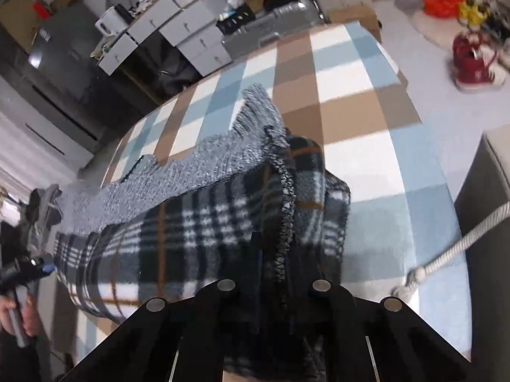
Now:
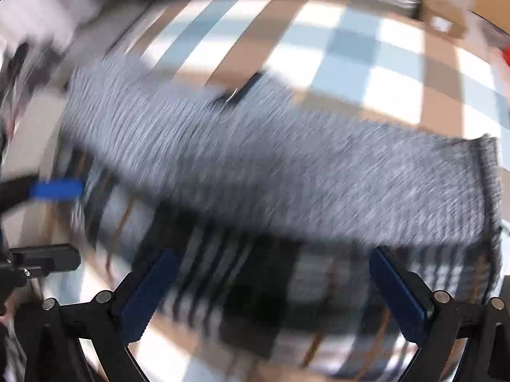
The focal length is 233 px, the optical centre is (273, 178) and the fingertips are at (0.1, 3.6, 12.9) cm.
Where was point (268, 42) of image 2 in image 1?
[176, 127]
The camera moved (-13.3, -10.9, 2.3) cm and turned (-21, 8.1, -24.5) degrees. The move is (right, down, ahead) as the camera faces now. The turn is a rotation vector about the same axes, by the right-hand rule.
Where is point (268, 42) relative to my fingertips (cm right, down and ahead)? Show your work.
Same point in image 1: (176, 127)
Lens distortion: too large to triangulate
Depth ≈ 26.6 cm
Right of the camera ≈ -0.7 cm
Down from the camera ≈ -17.8 cm
From the fingertips = (right, down, depth) - fingertips = (-0.7, -17.8, 26.6) - (0.1, 3.6, 12.9) = (-0.8, -21.4, 13.7) cm
Between the fingers? no
